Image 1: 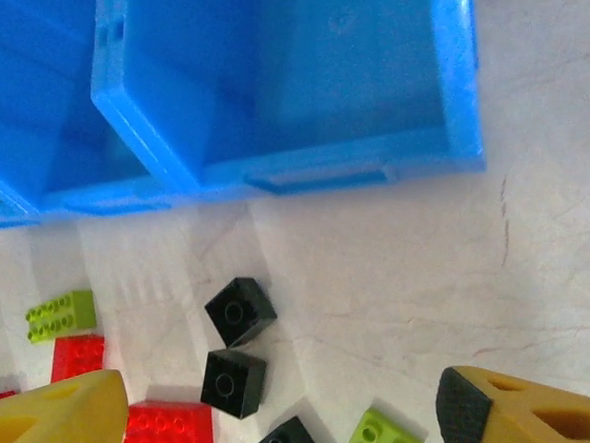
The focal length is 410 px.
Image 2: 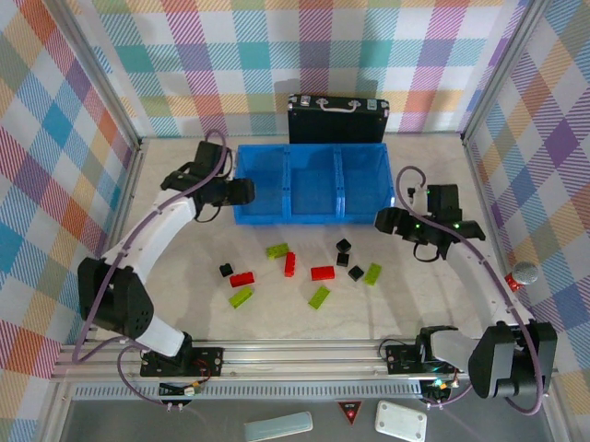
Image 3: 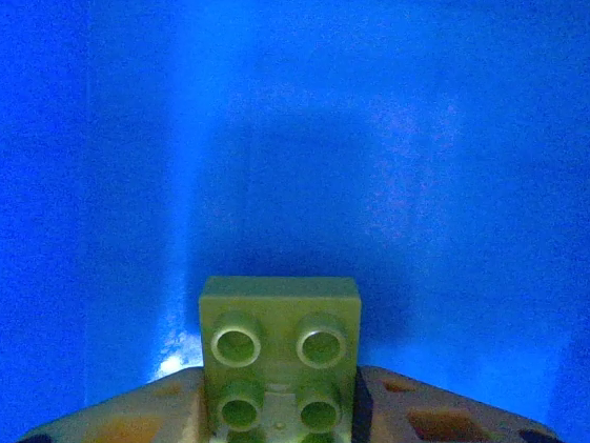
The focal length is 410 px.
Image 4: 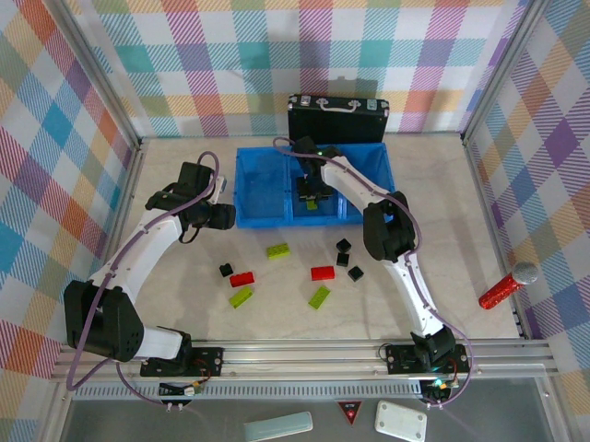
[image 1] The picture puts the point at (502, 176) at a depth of 0.212 m.
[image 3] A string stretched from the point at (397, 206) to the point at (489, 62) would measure 0.037 m.
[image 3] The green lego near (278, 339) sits 0.083 m from the camera.
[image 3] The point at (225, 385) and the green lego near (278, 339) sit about 0.016 m from each other.
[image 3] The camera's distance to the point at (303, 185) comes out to 0.100 m.
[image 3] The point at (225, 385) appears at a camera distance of 0.085 m.
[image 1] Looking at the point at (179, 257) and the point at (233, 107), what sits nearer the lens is the point at (233, 107).
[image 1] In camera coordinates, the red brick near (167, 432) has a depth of 0.262 m.
